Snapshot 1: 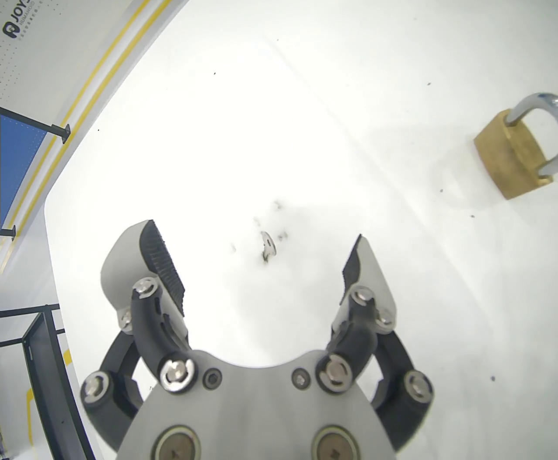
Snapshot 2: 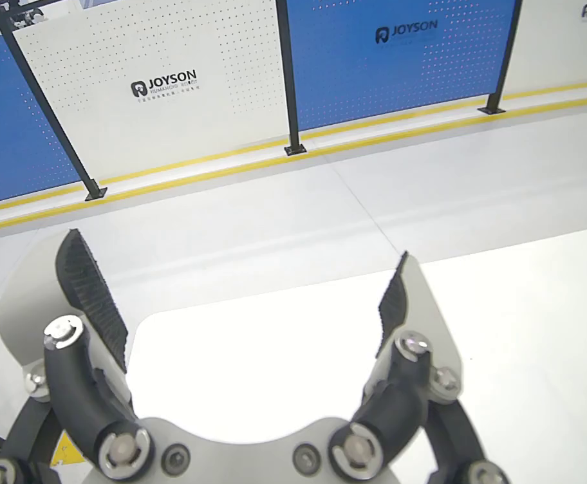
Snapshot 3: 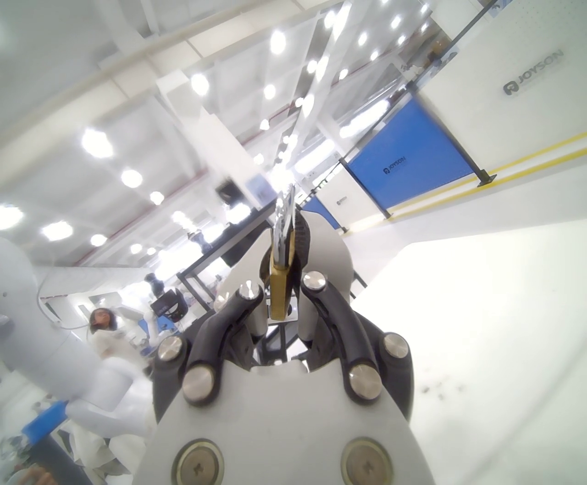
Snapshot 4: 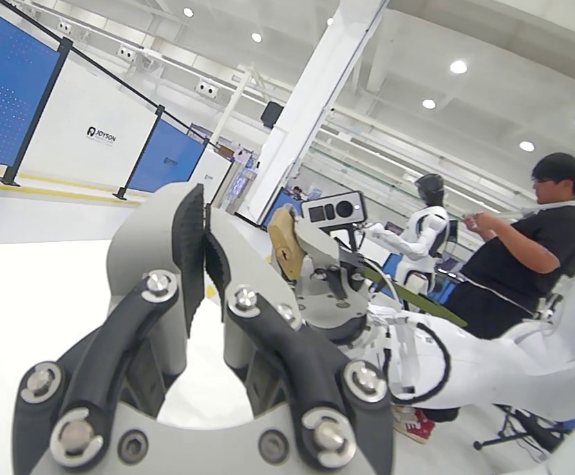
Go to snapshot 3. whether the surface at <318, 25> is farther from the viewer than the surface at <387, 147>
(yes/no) yes
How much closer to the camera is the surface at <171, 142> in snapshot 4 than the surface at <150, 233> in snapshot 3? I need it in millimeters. 1117 mm
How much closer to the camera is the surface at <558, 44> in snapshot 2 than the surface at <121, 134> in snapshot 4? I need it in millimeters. 856 mm
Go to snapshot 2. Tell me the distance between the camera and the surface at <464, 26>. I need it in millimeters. 1941 mm
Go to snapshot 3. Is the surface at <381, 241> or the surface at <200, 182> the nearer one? the surface at <381, 241>
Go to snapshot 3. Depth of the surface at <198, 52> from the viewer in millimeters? 2237 mm
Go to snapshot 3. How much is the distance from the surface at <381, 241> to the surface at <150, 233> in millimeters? 4899 mm
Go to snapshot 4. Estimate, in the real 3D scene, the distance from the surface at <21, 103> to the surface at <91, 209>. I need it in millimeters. 994 mm
